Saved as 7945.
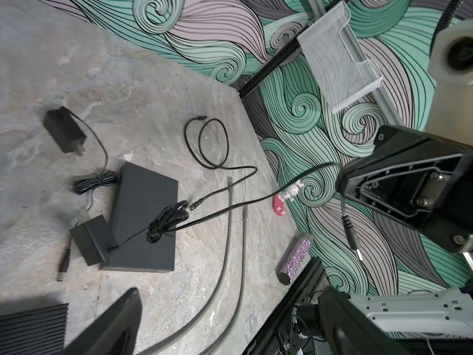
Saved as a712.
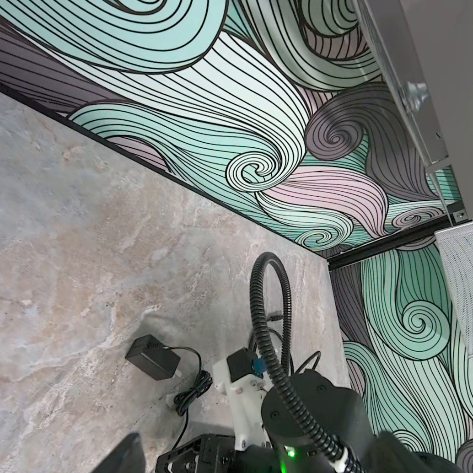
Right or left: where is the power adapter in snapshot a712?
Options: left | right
left
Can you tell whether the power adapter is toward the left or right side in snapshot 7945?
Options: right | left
left
